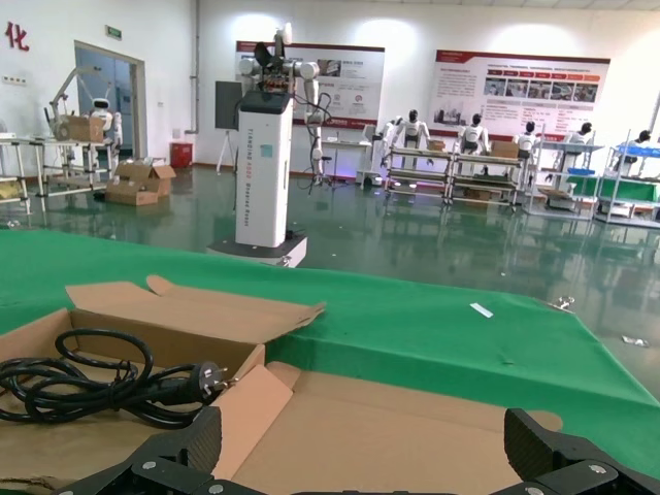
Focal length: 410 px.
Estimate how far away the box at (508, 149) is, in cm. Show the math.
Actual size ≈ 35.0 cm
Opposite edges: (492, 148), (518, 150)
Apparent size = √((518 − 492)² + (150 − 148)²) = 26 px
Distance = focal length × actual size ÷ apparent size = 410 × 35.0 ÷ 26 = 551.9 cm
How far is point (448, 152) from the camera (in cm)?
593.6
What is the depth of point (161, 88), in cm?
595.1
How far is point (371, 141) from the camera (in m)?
6.204
